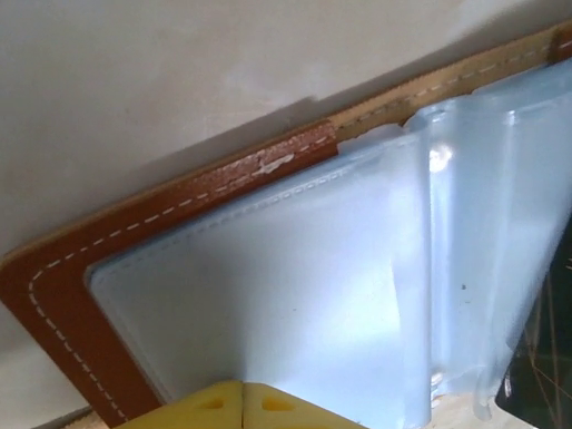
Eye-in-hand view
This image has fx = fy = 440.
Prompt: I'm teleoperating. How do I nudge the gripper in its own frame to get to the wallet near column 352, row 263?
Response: 0.021 m right, then 0.031 m up, then 0.007 m forward

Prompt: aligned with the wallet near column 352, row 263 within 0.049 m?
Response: yes

